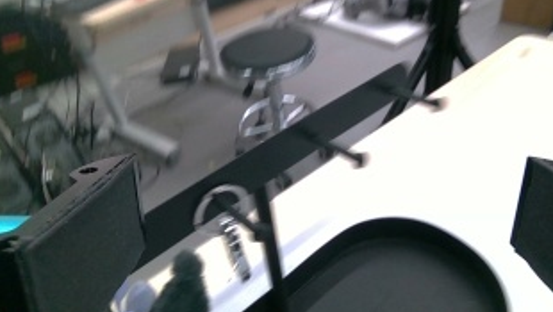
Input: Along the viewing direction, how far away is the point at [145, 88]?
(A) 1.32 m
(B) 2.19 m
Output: B
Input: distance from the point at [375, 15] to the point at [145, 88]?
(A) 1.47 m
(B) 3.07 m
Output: A
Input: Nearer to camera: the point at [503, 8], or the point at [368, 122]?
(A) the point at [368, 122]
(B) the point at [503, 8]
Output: A
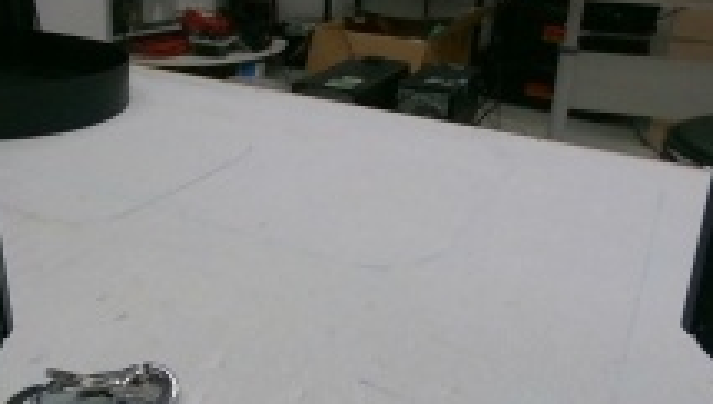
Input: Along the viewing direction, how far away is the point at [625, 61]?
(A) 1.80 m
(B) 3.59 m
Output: A
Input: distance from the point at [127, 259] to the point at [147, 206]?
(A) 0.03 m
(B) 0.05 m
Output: B
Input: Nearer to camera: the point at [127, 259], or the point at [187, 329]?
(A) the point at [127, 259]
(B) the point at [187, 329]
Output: B
